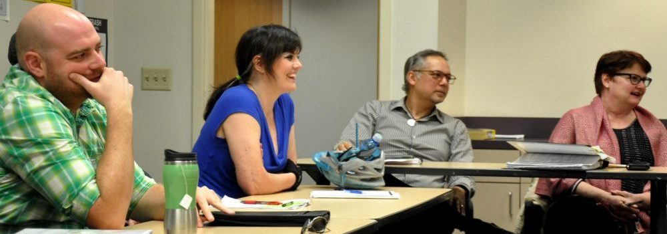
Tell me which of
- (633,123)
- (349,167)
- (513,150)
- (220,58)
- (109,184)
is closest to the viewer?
(109,184)

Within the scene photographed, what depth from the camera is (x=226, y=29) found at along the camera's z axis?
5832 millimetres

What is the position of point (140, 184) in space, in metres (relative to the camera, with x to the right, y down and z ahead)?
(-0.51, 0.18, 2.22)

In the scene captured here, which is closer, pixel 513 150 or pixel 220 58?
pixel 513 150

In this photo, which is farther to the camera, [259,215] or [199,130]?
[199,130]

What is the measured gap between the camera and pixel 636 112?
12.7 feet

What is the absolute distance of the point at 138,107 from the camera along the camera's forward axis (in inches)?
194

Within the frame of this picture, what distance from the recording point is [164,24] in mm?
4906

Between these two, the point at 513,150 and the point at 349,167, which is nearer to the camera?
the point at 349,167

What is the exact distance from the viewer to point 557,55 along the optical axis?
531 centimetres

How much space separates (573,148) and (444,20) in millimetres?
1986

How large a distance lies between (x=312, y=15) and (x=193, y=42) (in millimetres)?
1839

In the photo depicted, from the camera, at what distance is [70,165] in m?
1.82

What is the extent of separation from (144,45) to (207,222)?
302cm

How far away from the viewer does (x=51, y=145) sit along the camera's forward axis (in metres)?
1.80

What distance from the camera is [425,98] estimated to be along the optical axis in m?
4.15

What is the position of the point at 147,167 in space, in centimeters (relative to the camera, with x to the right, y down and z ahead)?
(-108, 29, 494)

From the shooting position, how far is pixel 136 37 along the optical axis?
491 centimetres

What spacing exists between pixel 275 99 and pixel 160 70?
6.54 feet

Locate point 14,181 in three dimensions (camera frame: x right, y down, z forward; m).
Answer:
(-0.70, 0.14, 1.84)

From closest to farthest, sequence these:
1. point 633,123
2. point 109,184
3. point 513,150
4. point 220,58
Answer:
point 109,184, point 633,123, point 513,150, point 220,58

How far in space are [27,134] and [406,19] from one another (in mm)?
3463

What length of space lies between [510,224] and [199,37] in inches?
82.5
